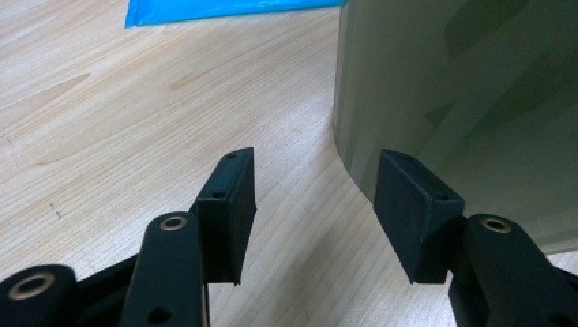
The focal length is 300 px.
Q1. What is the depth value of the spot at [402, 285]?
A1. 144 millimetres.

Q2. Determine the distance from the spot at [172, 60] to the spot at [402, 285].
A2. 211 millimetres.

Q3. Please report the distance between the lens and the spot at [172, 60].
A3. 219 millimetres.

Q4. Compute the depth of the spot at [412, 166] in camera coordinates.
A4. 90 millimetres.

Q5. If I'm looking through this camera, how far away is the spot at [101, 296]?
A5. 63 millimetres.

